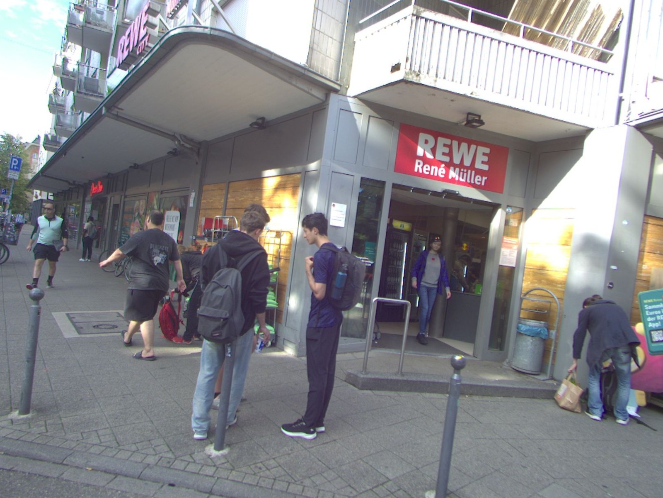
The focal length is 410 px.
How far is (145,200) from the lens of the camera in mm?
12017

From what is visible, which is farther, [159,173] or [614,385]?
[159,173]

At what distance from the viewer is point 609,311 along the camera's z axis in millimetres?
4681

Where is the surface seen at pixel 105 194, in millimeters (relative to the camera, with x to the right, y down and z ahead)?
(-9324, -2152, 16571)

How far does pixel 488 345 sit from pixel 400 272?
10.5 feet

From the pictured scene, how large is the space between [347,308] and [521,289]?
4.19 metres

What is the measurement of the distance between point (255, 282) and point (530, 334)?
14.3ft

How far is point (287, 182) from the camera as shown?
618cm

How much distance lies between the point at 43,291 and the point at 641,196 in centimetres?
1041

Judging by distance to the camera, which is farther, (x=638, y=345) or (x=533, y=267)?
(x=533, y=267)

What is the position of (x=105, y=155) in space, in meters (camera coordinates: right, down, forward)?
(-6.90, -2.74, 12.23)

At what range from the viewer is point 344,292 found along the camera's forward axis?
3.20 metres

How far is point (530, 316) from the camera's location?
622 centimetres

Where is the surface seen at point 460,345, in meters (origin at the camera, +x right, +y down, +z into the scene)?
(2.25, 1.63, 7.23)

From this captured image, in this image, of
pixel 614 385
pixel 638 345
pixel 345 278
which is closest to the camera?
pixel 345 278

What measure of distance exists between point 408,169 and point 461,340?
344 centimetres

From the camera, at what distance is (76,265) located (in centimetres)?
1383

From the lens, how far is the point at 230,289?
277cm

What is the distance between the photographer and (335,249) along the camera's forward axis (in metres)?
3.30

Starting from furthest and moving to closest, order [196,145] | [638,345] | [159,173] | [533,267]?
1. [159,173]
2. [196,145]
3. [533,267]
4. [638,345]

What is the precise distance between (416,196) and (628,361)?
3751 millimetres

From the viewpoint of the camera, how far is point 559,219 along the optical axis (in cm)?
605

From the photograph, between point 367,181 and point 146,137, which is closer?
point 367,181
